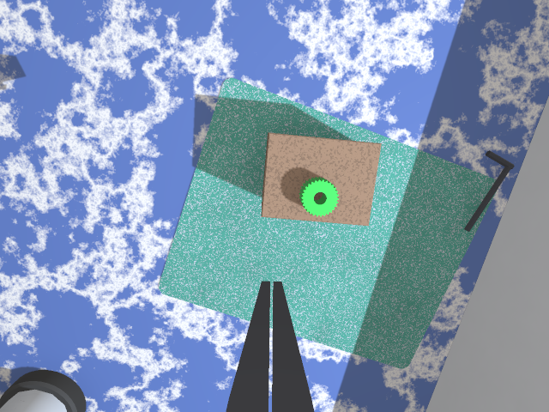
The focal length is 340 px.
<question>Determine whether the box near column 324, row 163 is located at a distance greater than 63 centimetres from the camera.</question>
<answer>no</answer>
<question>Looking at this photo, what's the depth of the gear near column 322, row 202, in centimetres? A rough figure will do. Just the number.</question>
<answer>26</answer>
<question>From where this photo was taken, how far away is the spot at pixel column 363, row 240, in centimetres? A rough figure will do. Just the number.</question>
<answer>37</answer>
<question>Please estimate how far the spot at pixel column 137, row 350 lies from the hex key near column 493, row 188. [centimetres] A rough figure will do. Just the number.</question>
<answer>44</answer>
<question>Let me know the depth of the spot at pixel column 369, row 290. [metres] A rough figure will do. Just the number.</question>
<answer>0.39</answer>
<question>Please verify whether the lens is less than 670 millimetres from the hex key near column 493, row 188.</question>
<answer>yes</answer>
